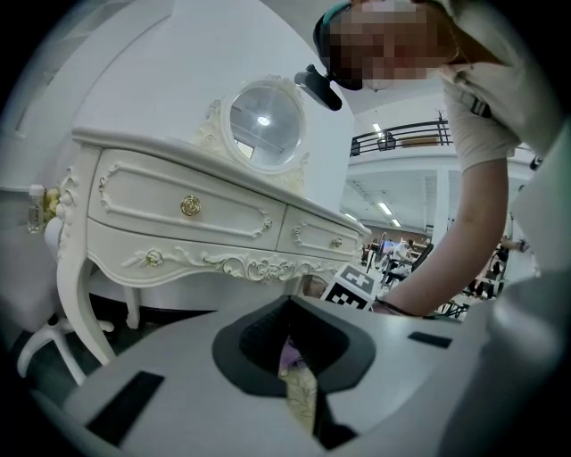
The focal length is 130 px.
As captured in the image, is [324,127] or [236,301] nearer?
[236,301]

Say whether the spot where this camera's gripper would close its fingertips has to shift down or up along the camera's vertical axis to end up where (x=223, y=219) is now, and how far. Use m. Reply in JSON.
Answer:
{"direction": "up", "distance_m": 0.072}

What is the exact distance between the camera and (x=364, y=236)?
21.87 inches

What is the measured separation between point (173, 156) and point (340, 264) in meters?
0.539

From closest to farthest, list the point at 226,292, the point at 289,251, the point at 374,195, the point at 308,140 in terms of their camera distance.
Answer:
the point at 289,251 → the point at 226,292 → the point at 308,140 → the point at 374,195

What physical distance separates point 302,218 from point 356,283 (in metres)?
0.217

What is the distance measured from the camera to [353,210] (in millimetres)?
5268

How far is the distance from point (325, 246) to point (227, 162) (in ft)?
1.148

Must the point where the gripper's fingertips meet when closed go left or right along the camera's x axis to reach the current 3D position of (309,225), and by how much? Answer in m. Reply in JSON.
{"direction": "right", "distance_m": 0.060}

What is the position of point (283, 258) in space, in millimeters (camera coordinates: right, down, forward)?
(-3, 75, 339)

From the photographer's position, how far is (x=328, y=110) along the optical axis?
0.856 m

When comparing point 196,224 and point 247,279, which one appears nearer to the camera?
point 196,224

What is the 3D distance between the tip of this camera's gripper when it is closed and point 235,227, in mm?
189

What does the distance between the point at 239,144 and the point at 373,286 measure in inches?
29.69

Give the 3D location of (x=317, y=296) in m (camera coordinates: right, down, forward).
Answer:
(0.195, 0.407, 0.745)

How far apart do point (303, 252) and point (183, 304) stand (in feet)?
2.299

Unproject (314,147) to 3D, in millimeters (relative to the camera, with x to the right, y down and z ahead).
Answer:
(203, -552, 823)

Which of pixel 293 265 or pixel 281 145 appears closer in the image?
pixel 293 265

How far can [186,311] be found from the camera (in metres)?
0.561

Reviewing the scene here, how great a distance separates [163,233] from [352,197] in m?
4.868

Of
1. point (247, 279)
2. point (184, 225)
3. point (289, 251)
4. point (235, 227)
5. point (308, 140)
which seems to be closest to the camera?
point (184, 225)

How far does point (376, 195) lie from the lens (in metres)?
3.754

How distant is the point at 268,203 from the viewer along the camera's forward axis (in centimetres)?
29.2

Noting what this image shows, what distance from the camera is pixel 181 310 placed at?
1.807 ft

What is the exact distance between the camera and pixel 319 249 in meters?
0.402

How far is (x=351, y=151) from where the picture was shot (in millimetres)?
3095

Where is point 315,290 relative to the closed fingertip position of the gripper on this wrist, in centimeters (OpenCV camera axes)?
(17.6, 31.5, 64.2)
